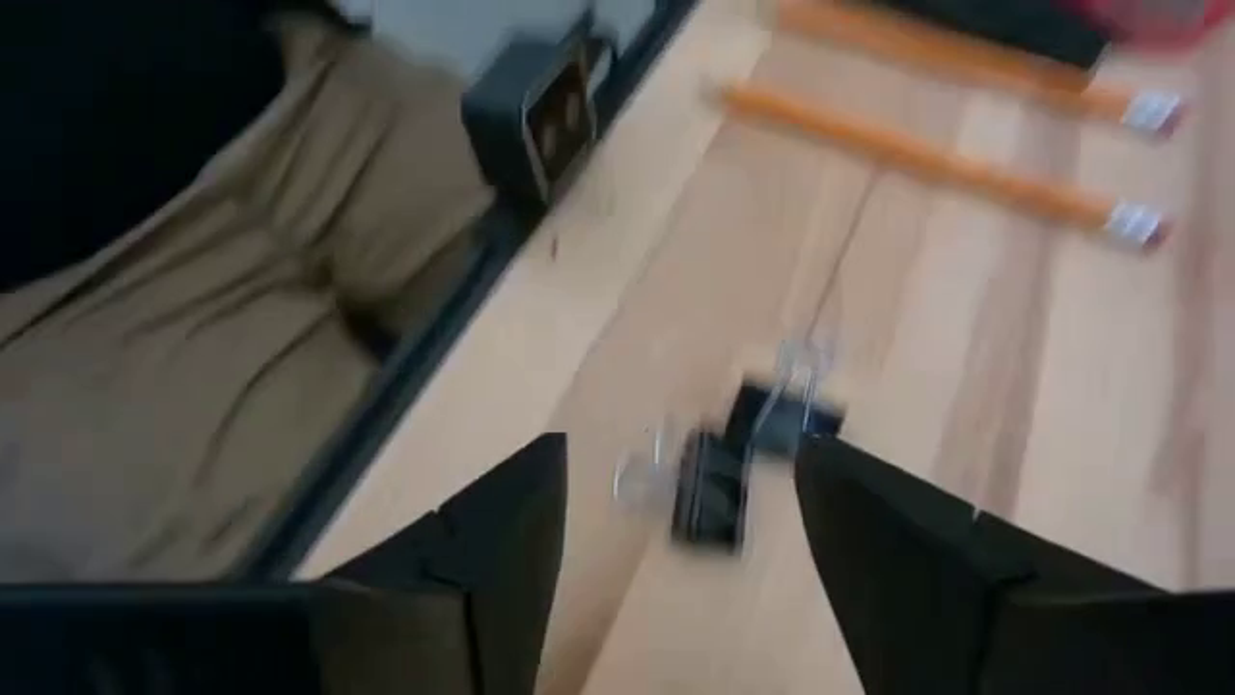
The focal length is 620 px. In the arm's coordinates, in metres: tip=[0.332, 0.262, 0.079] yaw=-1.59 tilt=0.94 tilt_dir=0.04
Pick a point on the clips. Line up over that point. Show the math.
Clips: at (728, 475)
Spot straight below the gripper: (678, 569)
Error right in the image ≈ 0.016 m
Error up in the image ≈ 0.023 m
Image right, in the arm's axes = (cos(yaw), sin(yaw)) = (cos(-1.59), sin(-1.59)) = (-0.019, -1.000)
Image up, in the arm's axes = (-sin(yaw), cos(yaw)) = (1.000, -0.019)
Move = error right × image right + error up × image up = 0.016 × (-0.019, -1.000) + 0.023 × (1.000, -0.019) = (0.023, -0.016) m
Goal = tip + move = (0.332, 0.262) + (0.023, -0.016) = (0.355, 0.246) m
Distance to move = √(0.023² + (-0.016)²) = 0.028 m
Lined up already (within 0.02 m)? 0.028 ≥ 0.02, so no
